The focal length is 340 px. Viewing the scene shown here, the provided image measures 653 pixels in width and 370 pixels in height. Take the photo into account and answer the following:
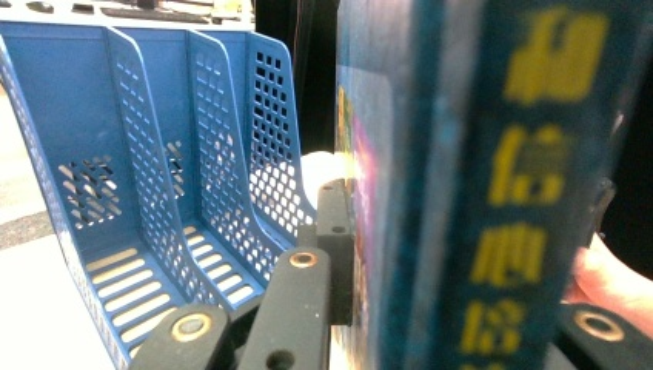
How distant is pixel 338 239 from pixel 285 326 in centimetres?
3.7

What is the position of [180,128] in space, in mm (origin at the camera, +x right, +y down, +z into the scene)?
(-187, -72, 427)

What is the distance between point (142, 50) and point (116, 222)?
21.2cm

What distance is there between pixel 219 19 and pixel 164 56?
1933 mm

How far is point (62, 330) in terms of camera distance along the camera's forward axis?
0.34 meters

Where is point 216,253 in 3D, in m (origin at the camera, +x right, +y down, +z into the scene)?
(-0.151, 0.094, 0.456)

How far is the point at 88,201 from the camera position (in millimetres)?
387

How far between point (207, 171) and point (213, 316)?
40.3 centimetres

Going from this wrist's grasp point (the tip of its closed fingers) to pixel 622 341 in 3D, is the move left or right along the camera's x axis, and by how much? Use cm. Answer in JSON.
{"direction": "right", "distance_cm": 4.3}

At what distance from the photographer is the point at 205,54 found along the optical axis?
1.205 feet

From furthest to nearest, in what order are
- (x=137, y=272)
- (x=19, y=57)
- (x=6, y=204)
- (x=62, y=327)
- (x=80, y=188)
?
(x=6, y=204) → (x=137, y=272) → (x=80, y=188) → (x=62, y=327) → (x=19, y=57)

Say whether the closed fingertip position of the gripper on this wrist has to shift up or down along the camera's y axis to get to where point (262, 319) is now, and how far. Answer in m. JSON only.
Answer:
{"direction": "down", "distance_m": 0.018}

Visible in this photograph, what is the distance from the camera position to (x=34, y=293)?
1.211 feet

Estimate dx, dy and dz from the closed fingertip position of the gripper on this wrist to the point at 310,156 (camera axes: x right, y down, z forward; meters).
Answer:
(-0.047, -0.073, 0.655)

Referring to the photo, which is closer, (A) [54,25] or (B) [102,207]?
(A) [54,25]

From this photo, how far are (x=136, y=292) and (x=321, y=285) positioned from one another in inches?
15.67

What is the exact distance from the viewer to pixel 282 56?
0.40 m

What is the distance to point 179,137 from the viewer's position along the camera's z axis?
0.43m

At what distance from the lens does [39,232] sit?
131.5 centimetres

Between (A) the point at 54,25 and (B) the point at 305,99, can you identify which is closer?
(A) the point at 54,25

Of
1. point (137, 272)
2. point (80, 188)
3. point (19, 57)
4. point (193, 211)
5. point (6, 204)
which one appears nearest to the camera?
point (19, 57)

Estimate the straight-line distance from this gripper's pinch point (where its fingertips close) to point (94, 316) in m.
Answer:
0.34

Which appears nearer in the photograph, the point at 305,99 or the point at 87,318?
the point at 87,318

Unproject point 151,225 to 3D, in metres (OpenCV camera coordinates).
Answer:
(-0.210, 0.049, 0.399)

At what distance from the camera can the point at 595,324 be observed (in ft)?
0.21

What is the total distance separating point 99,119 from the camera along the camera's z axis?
14.11 inches

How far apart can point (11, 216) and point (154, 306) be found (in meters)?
1.51
